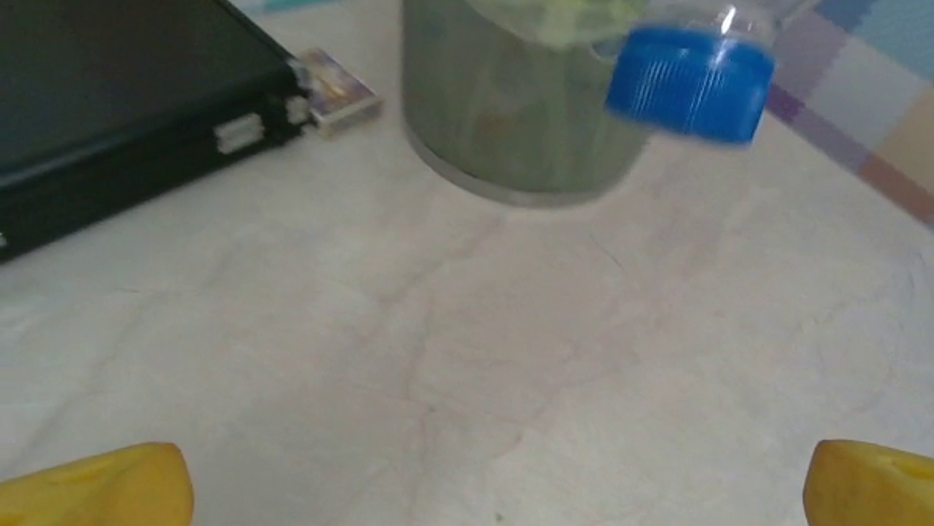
the cap offset above or below gripper aim (wrist camera) (mm): up by 48
fingertip advance needed to reach the bin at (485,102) (mm): 344
remaining stroke from the jaw tips to the cap (mm): 56
sideways move to the cap (mm): right by 39
